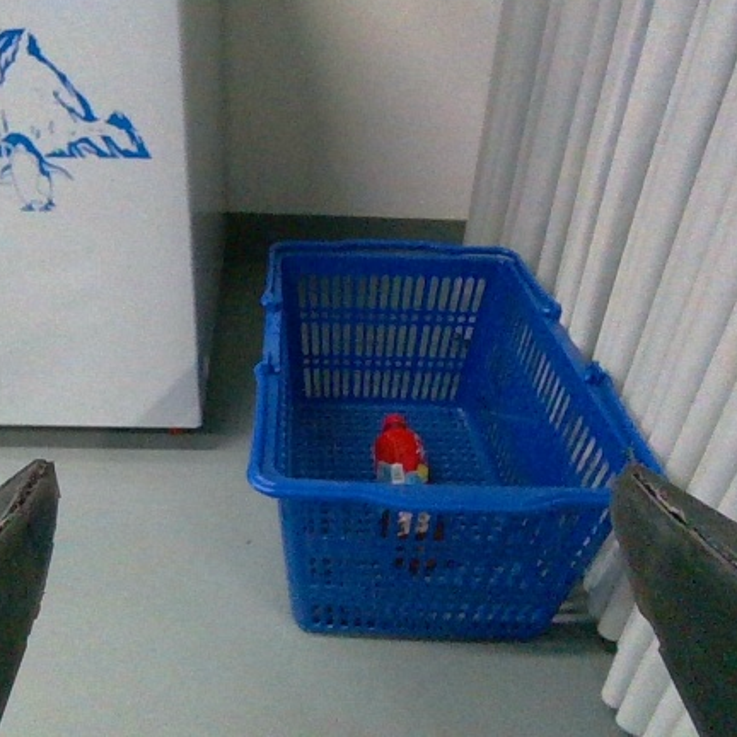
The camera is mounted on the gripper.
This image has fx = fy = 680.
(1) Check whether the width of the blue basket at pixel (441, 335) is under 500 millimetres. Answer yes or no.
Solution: yes
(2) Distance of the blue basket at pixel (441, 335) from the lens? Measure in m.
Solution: 0.948 metres
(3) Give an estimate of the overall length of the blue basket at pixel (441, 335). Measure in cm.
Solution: 47.4 centimetres
